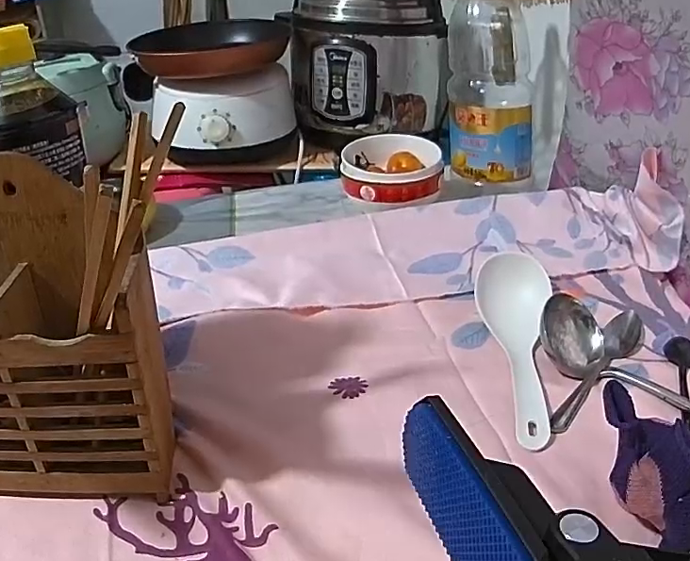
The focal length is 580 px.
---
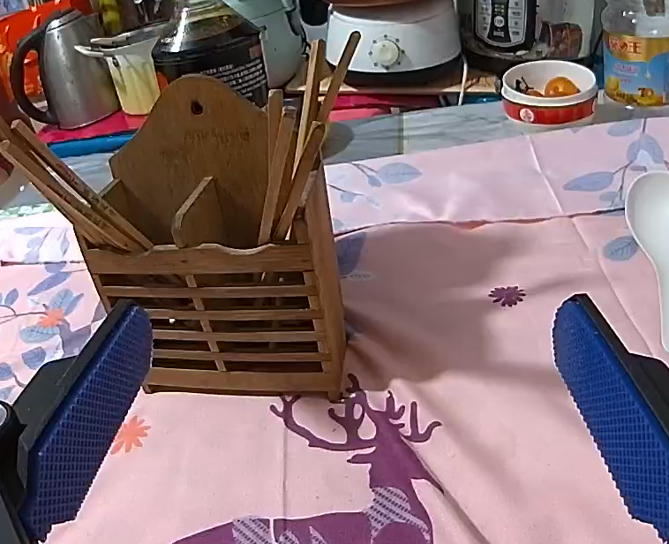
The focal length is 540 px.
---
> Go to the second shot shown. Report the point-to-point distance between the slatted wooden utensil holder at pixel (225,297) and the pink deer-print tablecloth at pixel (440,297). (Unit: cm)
roughly 16.7 cm
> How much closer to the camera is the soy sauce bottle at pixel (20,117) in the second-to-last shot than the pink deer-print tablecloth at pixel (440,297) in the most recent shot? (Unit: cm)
12.4 cm
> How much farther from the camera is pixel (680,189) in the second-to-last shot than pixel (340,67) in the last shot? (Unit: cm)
23.2 cm
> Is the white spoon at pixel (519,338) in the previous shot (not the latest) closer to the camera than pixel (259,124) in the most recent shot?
no
